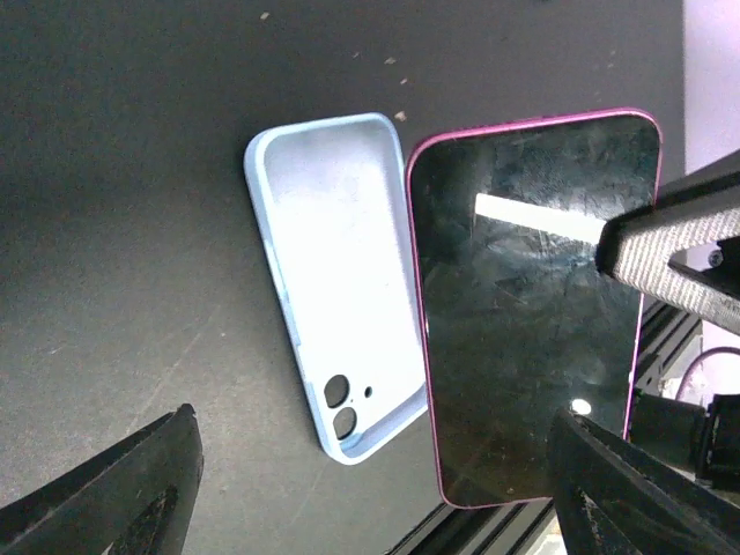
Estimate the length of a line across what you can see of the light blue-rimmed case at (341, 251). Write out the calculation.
Real span ≈ 15.2 cm
Opposite edges: (314, 122), (383, 443)
Span in the image = √((383 − 314)² + (443 − 122)²) = 328 px
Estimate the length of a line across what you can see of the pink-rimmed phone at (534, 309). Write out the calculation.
Real span ≈ 6.9 cm
Opposite edges: (421, 321), (641, 298)
Span in the image = √((641 − 421)² + (321 − 298)²) = 221 px
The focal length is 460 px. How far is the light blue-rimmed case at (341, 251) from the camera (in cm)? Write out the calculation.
Distance from the camera = focal length × real span ÷ span in the image = 460 × 15.2 ÷ 328 = 21.3 cm
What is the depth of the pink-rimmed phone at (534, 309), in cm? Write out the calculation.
Distance from the camera = focal length × real span ÷ span in the image = 460 × 6.9 ÷ 221 = 14.4 cm
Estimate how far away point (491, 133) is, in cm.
12.0
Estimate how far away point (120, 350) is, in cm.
15.1
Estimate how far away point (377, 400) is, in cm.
22.7
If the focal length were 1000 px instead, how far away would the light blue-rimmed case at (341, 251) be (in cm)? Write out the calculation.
Distance from the camera = focal length × real span ÷ span in the image = 1000 × 15.2 ÷ 328 = 46.3 cm
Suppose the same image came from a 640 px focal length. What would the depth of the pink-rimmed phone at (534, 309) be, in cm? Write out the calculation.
Distance from the camera = focal length × real span ÷ span in the image = 640 × 6.9 ÷ 221 = 20.0 cm
